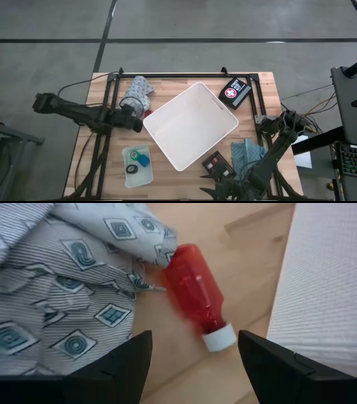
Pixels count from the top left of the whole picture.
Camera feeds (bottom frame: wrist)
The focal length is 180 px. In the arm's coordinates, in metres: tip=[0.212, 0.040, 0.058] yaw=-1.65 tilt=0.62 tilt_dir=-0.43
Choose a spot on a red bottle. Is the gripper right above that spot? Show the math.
Red bottle: pixel (196, 294)
Spot straight below the gripper: (173, 340)
Offset right in the picture: about 0.018 m
Offset up in the picture: about 0.043 m
Picture right, in the arm's axes = (cos(yaw), sin(yaw)) = (cos(-1.65), sin(-1.65)) = (-0.079, -0.997)
Picture up, in the arm's axes = (-sin(yaw), cos(yaw)) = (0.997, -0.079)
Move = offset right * picture right + offset up * picture up = 0.018 * (-0.079, -0.997) + 0.043 * (0.997, -0.079) = (0.041, -0.021) m
New position = tip + move = (0.212, 0.040) + (0.041, -0.021) = (0.253, 0.019) m
Distance to move = sqrt(0.041^2 + (-0.021)^2) = 0.046 m
Lined up (within 0.02 m)? 0.046 >= 0.02, so no
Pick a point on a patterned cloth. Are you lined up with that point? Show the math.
Patterned cloth: pixel (72, 269)
Spot straight below the gripper: (173, 340)
Offset right in the picture: about -0.075 m
Offset up in the picture: about 0.040 m
Picture right, in the arm's axes = (cos(yaw), sin(yaw)) = (cos(-1.65), sin(-1.65)) = (-0.079, -0.997)
Picture up, in the arm's axes = (-sin(yaw), cos(yaw)) = (0.997, -0.079)
Move = offset right * picture right + offset up * picture up = -0.075 * (-0.079, -0.997) + 0.040 * (0.997, -0.079) = (0.046, 0.072) m
New position = tip + move = (0.212, 0.040) + (0.046, 0.072) = (0.258, 0.112) m
Distance to move = sqrt(0.046^2 + 0.072^2) = 0.085 m
Lined up (within 0.02 m)? 0.085 >= 0.02, so no
